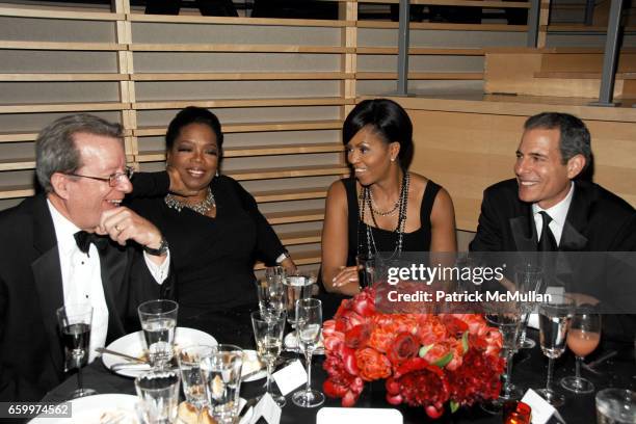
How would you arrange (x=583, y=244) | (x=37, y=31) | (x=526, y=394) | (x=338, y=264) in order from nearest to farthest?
(x=526, y=394), (x=583, y=244), (x=338, y=264), (x=37, y=31)

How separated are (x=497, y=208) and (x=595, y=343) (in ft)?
3.70

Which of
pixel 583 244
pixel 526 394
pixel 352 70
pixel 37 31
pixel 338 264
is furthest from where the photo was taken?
pixel 352 70

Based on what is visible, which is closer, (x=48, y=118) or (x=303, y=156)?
(x=48, y=118)

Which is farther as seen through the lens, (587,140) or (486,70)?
(486,70)

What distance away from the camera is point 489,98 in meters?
3.54

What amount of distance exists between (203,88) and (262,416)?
2.94 m

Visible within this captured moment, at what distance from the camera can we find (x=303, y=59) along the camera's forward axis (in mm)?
4125

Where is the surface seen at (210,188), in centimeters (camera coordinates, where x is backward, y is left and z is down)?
(-277, 53, -12)

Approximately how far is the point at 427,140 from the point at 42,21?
2484mm

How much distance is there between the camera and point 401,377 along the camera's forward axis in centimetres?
118

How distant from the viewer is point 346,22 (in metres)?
4.00

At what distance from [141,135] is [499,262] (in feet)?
7.58

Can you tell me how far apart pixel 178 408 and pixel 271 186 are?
9.73ft

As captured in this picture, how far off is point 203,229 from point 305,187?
5.85ft

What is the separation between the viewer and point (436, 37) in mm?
4504

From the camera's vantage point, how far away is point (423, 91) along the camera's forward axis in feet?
13.9

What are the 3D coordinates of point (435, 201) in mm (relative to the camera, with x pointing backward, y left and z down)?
(-2818, -595, -55)

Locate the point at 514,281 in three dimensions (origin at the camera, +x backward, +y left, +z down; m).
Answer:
(-1.81, -0.64, 0.22)

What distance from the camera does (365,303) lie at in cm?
133

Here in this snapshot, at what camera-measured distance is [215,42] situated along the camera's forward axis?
3.82m

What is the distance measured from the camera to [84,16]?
327cm

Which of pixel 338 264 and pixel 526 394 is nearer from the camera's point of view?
pixel 526 394
